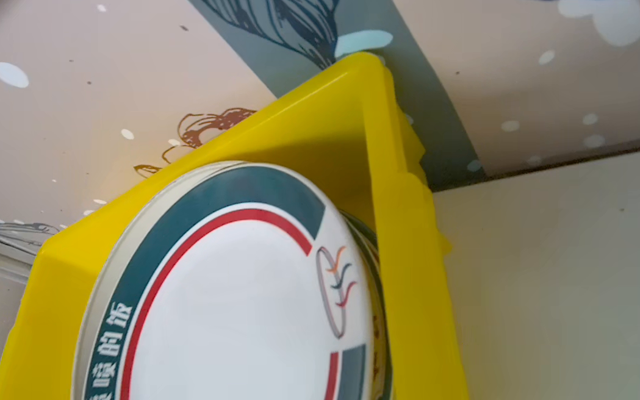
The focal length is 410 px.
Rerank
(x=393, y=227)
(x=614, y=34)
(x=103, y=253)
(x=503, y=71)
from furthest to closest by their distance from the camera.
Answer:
(x=103, y=253) > (x=503, y=71) > (x=614, y=34) > (x=393, y=227)

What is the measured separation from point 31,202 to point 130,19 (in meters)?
0.315

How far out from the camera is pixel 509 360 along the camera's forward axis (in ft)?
0.698

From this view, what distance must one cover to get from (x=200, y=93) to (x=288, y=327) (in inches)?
5.81

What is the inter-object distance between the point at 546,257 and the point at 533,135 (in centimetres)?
6.6

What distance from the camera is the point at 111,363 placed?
24.7cm

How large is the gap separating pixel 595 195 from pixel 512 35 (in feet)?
0.283

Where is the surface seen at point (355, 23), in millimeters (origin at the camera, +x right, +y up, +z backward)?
(16, 80, -207)

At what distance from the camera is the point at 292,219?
21.0 centimetres

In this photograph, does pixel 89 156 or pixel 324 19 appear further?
pixel 89 156

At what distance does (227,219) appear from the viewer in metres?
0.239

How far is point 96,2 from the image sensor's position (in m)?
0.206

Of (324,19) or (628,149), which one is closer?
(324,19)

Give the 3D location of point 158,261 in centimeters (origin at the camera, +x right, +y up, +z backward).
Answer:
(-10.7, -3.8, -25.9)

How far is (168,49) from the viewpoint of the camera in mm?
230

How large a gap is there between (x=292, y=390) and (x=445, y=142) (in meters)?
0.165

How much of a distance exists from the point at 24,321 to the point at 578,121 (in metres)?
0.431

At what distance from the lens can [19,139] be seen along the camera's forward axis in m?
0.320

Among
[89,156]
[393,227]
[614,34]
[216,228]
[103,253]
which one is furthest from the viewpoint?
[103,253]

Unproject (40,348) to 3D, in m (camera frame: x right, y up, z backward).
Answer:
(-0.252, -0.125, -0.335)

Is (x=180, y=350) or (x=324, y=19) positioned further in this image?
(x=180, y=350)

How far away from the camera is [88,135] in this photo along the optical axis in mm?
307

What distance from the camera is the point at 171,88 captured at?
0.254 metres
